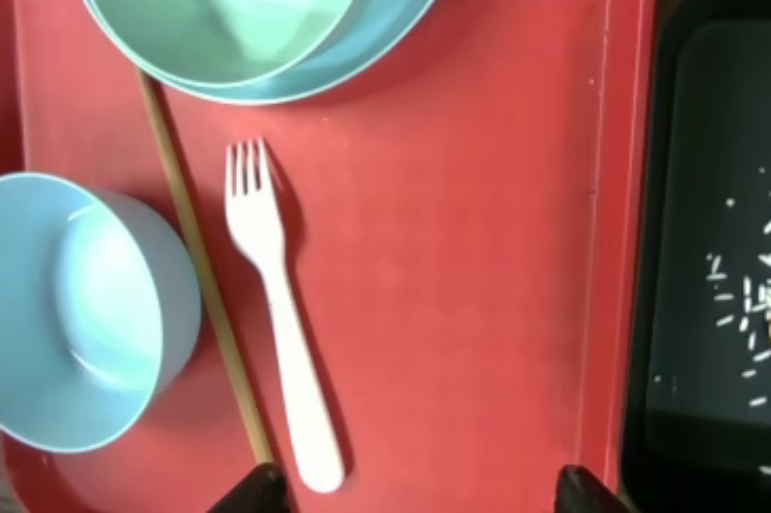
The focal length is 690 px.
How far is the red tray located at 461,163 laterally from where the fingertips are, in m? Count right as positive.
0.015

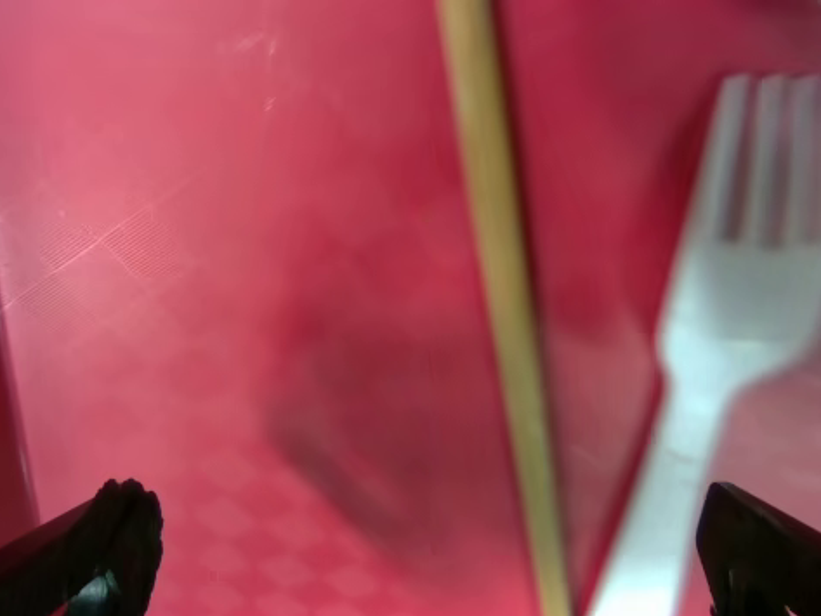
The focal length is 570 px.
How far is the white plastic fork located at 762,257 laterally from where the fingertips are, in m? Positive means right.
0.058

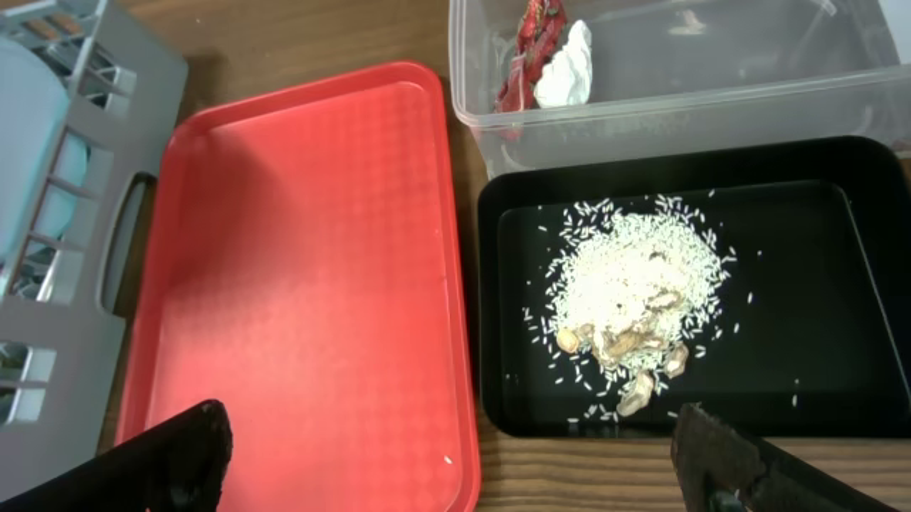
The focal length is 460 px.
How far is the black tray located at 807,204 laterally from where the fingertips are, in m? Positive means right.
0.254

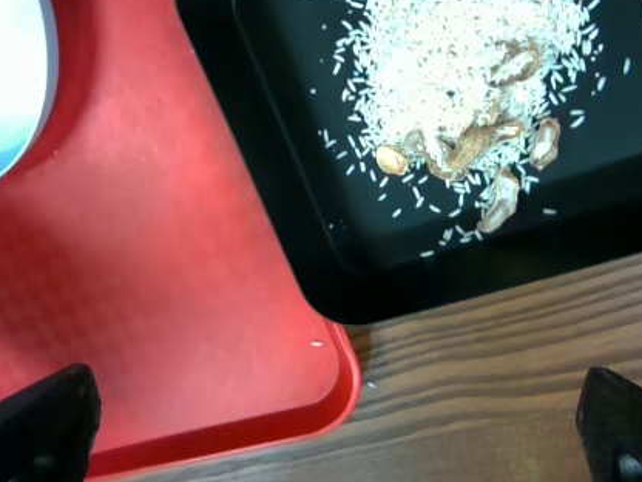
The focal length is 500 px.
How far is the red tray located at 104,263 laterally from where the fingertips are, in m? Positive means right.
-0.146

